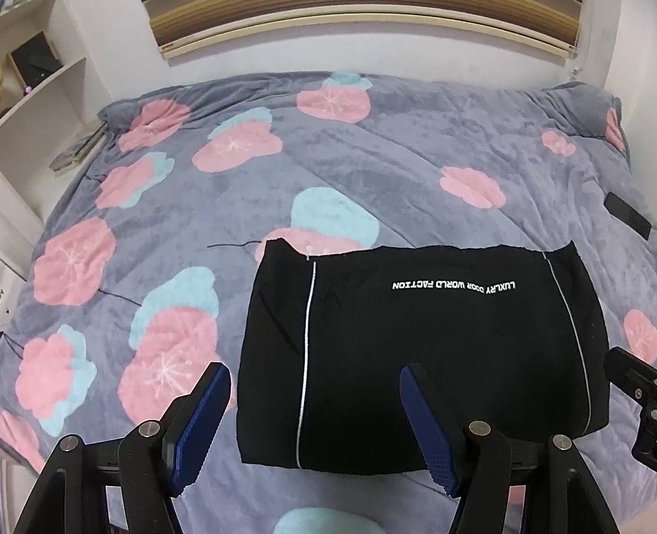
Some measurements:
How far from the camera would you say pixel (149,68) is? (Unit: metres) Estimated at 0.734 m.
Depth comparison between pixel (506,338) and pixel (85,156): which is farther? Pixel (85,156), I'd say.
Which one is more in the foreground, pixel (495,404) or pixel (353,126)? Pixel (495,404) is nearer.
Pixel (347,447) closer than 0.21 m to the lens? no
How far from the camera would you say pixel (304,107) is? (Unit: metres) Roughly 0.751 m.
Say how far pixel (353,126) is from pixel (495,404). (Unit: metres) Approximately 0.669 m.
